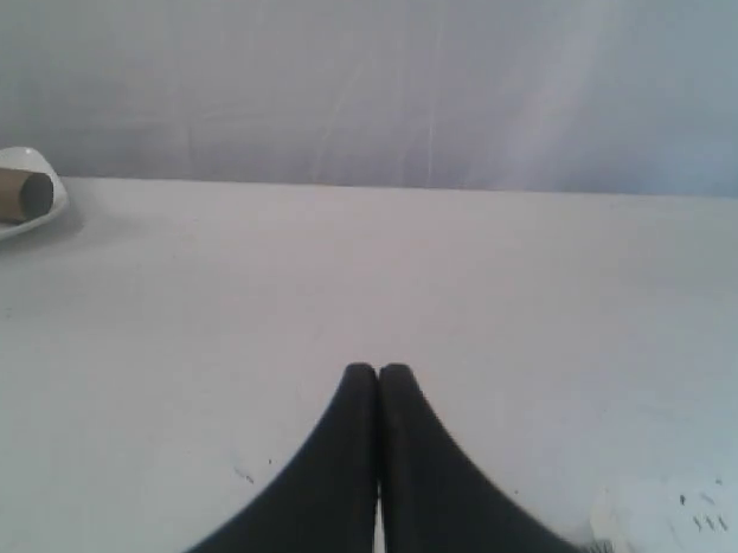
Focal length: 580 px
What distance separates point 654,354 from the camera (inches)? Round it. Point 654,354 is at a depth of 17 inches.
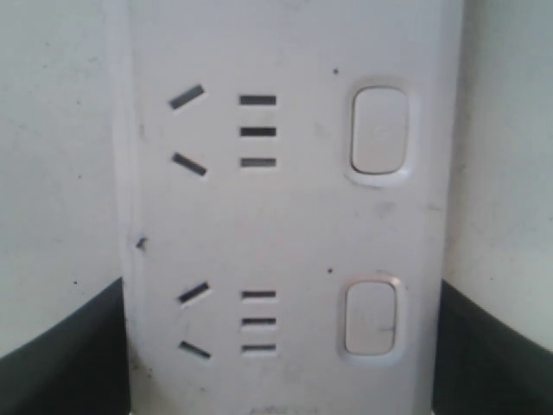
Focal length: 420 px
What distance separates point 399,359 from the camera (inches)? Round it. Point 399,359 is at a depth of 3 inches.
